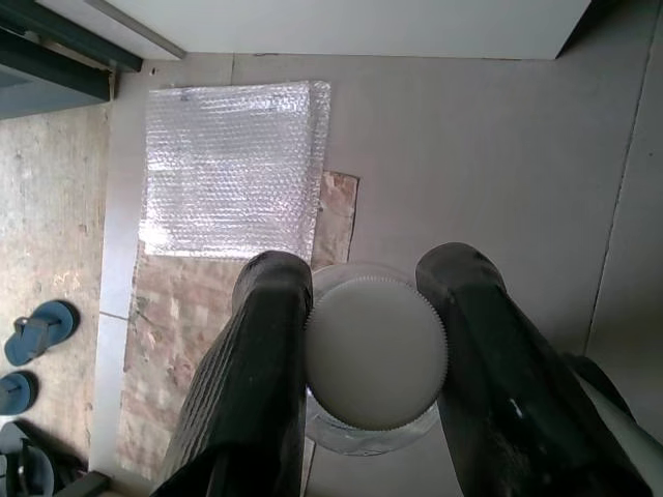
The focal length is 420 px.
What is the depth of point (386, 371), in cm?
7.4
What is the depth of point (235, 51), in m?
0.691
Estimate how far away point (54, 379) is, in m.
0.939
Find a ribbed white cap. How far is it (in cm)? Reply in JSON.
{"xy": [375, 353], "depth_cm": 7.5}
